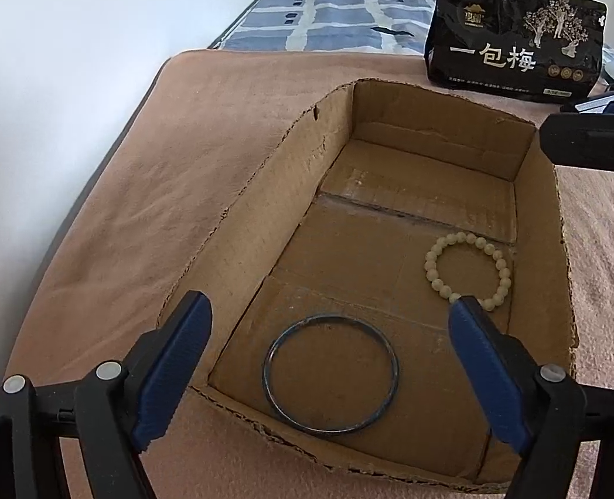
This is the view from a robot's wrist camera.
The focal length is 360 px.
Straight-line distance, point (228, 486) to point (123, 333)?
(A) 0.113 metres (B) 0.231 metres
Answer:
A
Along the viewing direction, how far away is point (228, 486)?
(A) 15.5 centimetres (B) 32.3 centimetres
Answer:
A
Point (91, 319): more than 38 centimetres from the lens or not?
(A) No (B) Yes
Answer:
A
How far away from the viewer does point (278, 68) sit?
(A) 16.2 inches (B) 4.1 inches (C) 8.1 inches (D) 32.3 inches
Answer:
A
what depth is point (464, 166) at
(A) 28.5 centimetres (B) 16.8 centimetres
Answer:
A
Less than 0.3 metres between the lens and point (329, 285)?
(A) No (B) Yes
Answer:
B
